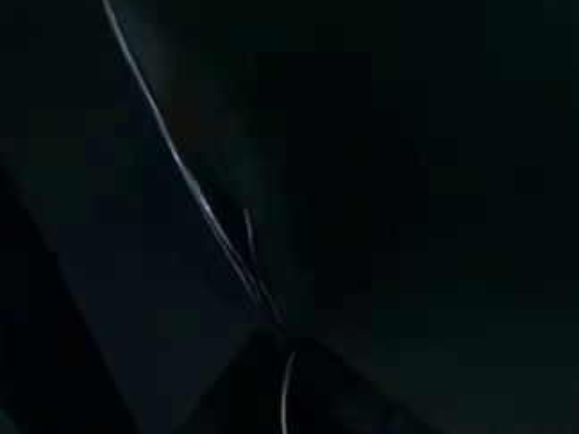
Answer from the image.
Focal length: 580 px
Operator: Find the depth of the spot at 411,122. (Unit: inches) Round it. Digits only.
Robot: 4
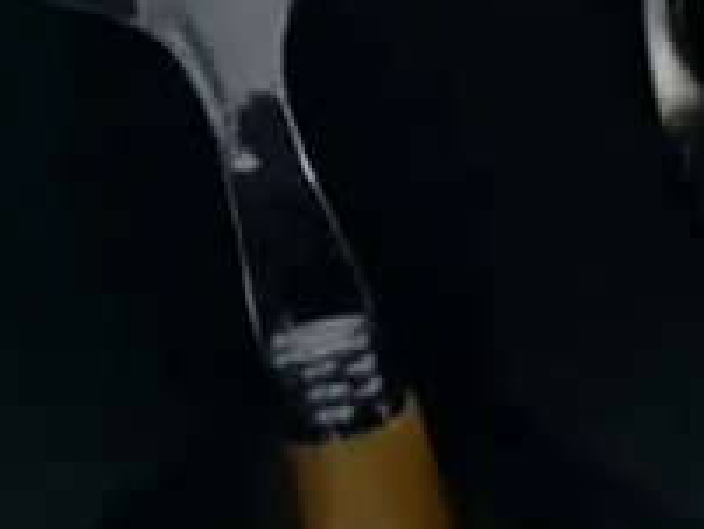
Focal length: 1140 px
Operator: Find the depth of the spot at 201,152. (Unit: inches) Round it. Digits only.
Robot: 4
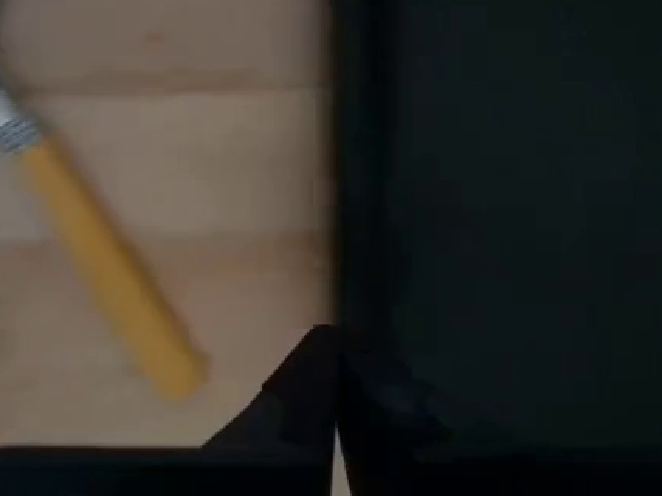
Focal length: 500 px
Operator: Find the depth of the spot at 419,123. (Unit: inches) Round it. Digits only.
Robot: 7
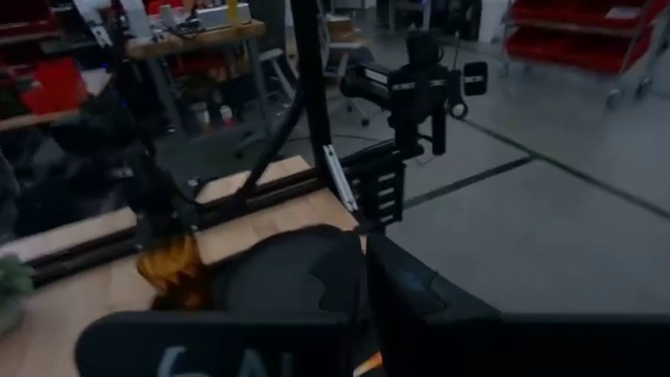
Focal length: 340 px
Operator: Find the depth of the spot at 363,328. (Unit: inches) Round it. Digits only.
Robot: 19
